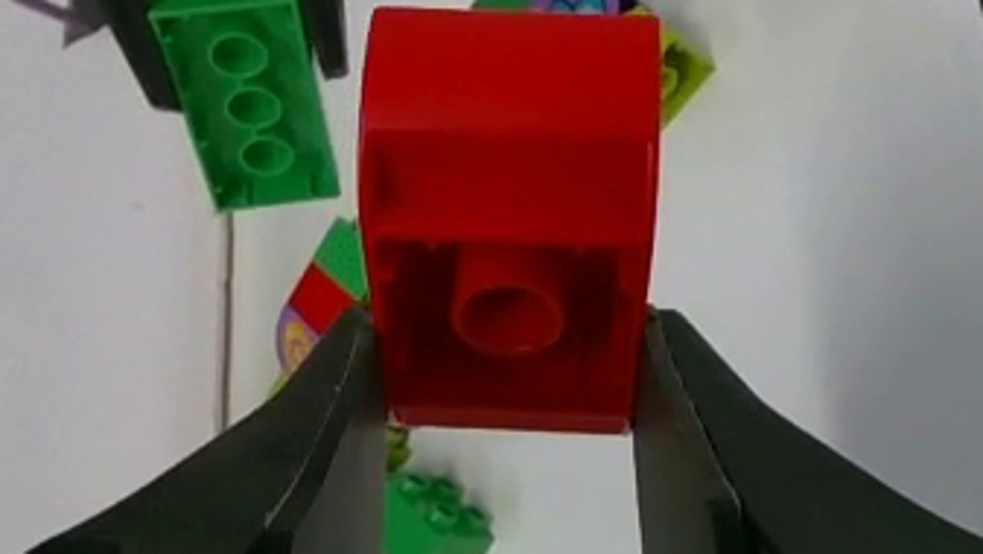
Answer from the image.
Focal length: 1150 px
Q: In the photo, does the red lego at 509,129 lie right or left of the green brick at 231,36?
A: Right.
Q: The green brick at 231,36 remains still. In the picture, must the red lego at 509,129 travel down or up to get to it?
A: Up.
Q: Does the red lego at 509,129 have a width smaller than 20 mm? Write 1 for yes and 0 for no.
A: 0
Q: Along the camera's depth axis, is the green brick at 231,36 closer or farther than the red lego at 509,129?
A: Farther.
